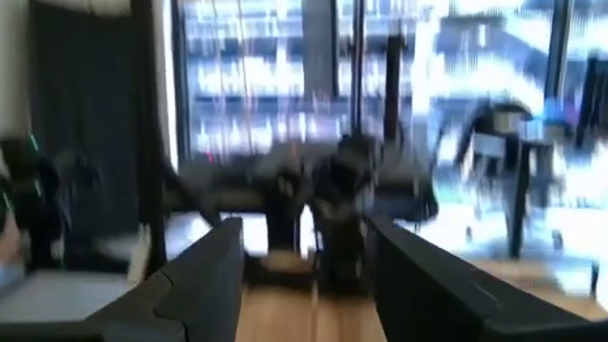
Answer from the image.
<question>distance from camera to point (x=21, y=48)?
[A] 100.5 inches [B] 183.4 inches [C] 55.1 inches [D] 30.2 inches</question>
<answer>A</answer>
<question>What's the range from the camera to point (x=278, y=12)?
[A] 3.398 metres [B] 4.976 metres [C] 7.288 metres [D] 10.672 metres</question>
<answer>A</answer>
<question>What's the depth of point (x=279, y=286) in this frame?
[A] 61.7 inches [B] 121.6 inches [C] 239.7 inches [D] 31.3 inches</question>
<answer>D</answer>
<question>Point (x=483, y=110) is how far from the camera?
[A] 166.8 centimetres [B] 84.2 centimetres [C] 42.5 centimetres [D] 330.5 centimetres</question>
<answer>D</answer>
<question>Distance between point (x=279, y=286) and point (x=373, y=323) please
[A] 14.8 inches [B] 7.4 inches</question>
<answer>B</answer>
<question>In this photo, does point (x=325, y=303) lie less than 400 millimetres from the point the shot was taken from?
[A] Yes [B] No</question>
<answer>B</answer>
